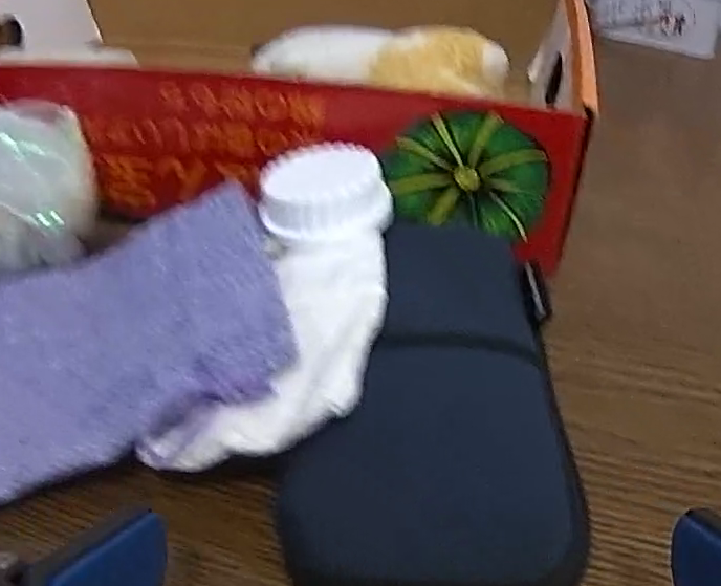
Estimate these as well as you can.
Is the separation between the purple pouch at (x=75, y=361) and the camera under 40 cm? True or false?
true

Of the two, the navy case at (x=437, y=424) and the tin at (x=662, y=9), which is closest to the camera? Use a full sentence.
Of the navy case at (x=437, y=424) and the tin at (x=662, y=9), nearest the camera position is the navy case.

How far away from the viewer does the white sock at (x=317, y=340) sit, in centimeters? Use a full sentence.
The white sock at (x=317, y=340) sits 19.2 cm from the camera.

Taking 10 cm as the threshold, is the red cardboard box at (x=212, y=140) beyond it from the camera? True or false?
true

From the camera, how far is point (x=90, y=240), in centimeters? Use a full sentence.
The range from the camera to point (x=90, y=240) is 29.5 cm.

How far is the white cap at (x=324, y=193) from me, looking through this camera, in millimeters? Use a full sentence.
Along the camera's viewing axis, the white cap at (x=324, y=193) is 221 mm out.

